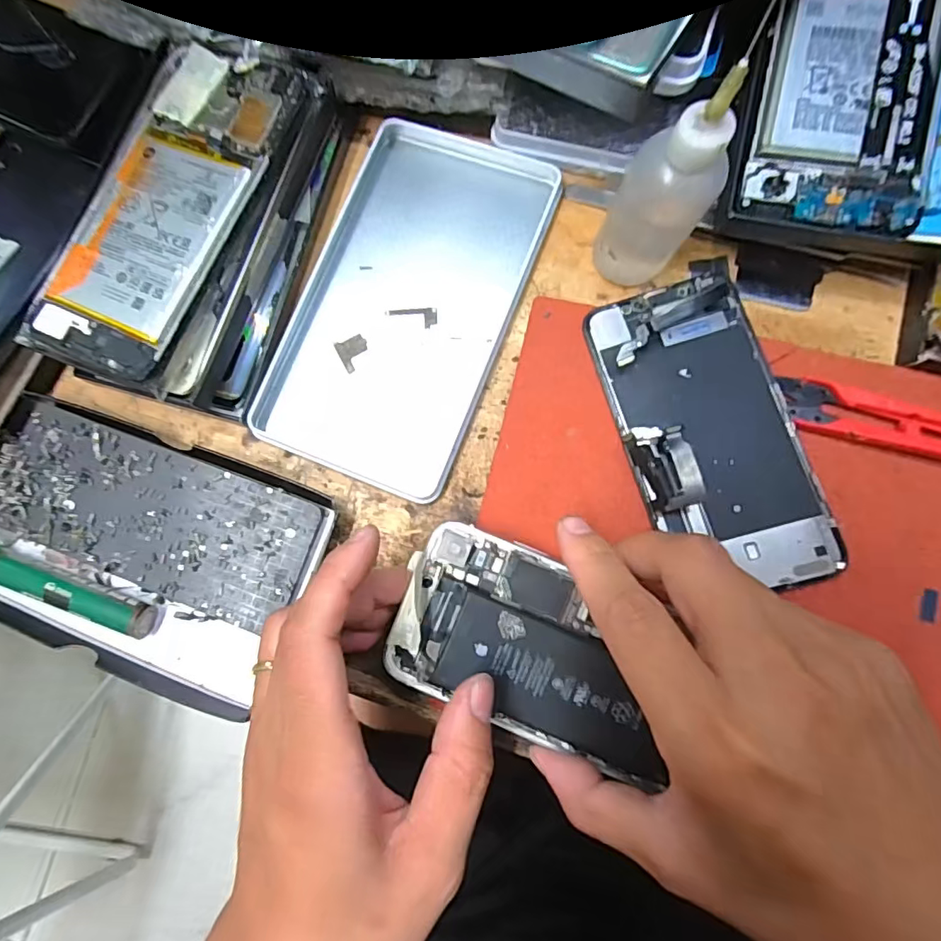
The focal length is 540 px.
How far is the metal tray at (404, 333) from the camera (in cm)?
27.3
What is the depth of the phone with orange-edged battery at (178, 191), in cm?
24.8
